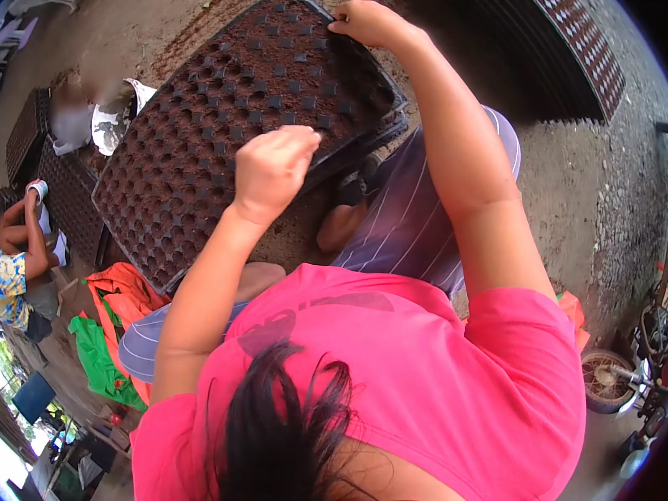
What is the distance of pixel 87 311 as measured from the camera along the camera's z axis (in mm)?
914

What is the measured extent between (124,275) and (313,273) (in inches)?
32.10

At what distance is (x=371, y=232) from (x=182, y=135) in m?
0.33

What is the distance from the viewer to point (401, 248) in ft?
1.11

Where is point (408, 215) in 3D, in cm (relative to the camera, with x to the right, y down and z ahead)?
(9.7, -4.5, 32.1)

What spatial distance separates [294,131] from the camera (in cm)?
25.7

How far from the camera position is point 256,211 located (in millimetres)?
272

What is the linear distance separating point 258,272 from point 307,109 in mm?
446

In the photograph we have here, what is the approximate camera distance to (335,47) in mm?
280

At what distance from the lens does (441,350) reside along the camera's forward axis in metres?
0.17

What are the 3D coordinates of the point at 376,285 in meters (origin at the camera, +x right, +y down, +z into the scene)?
(0.057, 0.047, 0.339)

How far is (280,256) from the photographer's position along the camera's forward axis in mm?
712

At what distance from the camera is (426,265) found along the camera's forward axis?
33.3 centimetres

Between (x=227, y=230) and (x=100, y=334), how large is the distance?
1.30 meters

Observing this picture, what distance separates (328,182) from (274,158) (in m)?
0.41

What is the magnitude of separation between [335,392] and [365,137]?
37.6 cm

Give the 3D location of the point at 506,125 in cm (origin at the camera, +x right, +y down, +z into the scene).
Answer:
(22.9, -16.1, 25.0)

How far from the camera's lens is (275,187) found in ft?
0.85
